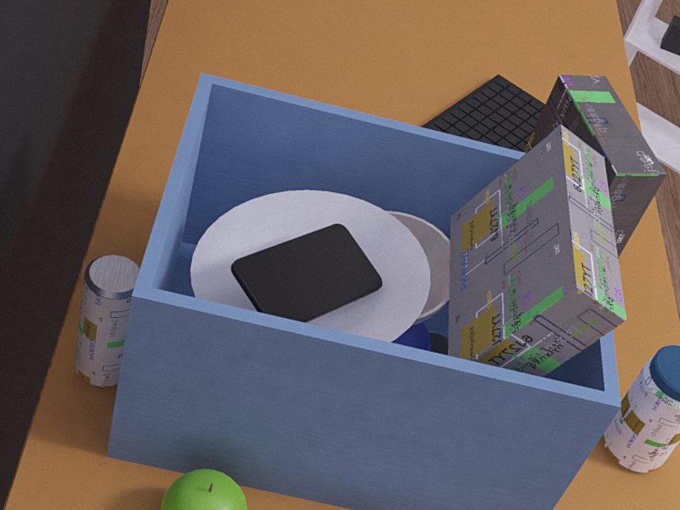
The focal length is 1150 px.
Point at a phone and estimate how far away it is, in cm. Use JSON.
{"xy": [308, 274], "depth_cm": 100.2}
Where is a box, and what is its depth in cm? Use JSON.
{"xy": [535, 261], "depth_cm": 95.7}
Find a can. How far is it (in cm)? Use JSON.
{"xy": [104, 319], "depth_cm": 101.9}
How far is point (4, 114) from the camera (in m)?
1.078
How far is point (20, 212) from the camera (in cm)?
128.5
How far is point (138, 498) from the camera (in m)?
1.018
